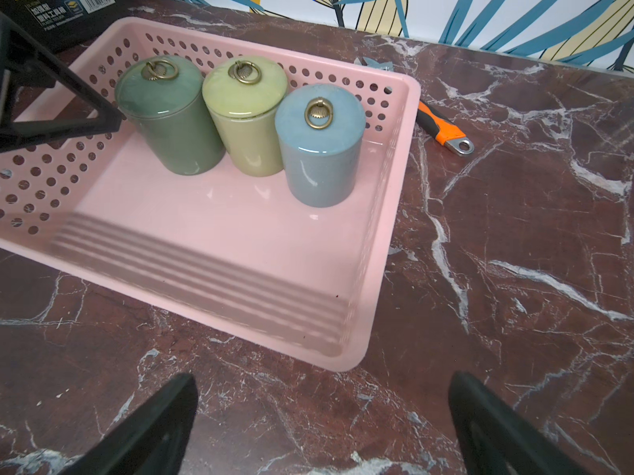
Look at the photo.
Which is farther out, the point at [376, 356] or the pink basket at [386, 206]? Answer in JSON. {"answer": "point at [376, 356]"}
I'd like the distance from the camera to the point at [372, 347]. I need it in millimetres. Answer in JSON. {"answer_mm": 241}
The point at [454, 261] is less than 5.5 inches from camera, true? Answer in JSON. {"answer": false}
